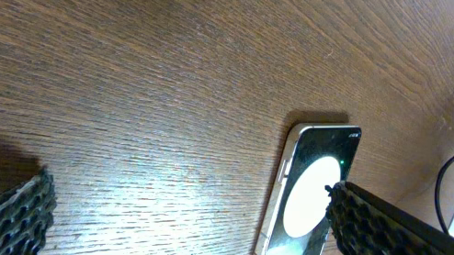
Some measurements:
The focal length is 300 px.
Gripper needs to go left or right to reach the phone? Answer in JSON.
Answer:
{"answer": "right"}
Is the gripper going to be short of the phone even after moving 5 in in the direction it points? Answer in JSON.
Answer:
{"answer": false}
